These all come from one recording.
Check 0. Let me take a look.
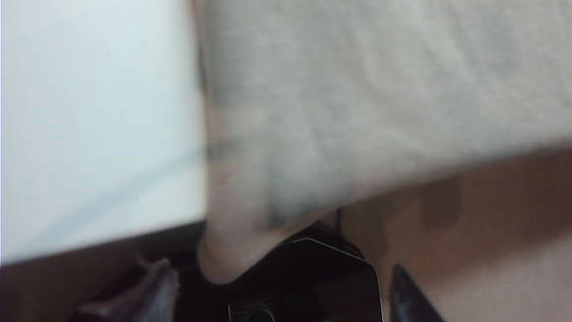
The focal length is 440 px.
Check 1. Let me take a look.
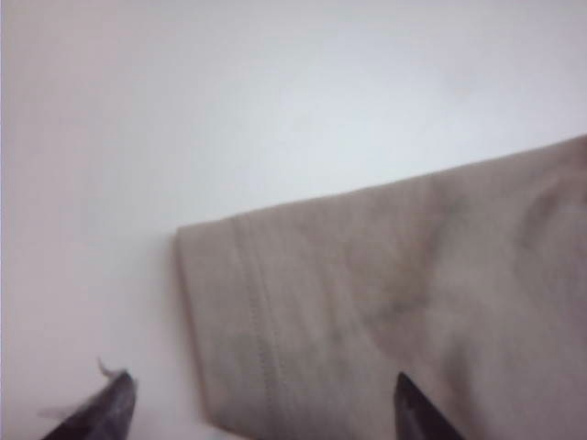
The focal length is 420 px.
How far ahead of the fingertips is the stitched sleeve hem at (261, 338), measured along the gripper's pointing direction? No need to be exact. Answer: Approx. 2 inches
